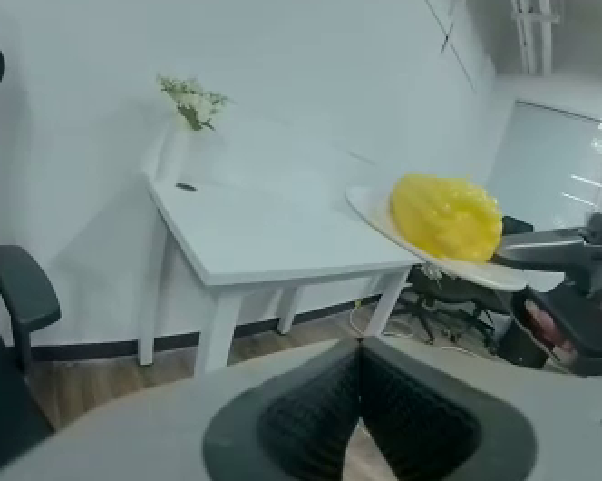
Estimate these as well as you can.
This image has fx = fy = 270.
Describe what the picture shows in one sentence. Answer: A wrist-camera view of an office-like room shows a white table against a wall with a vase of flowers on it, a white plate with a shiny yellow item on the right, and dark gripper fingers at the bottom.
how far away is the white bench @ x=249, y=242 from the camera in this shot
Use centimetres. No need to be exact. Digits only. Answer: 62
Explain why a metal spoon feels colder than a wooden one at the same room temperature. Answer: Metal conducts heat away from your hand faster than wood does.
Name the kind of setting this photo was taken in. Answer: It was taken indoors in an office-like room with white walls and a wood-look floor.
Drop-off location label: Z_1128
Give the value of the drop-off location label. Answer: Z_1128
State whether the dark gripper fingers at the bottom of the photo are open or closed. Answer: Closed, with tips together
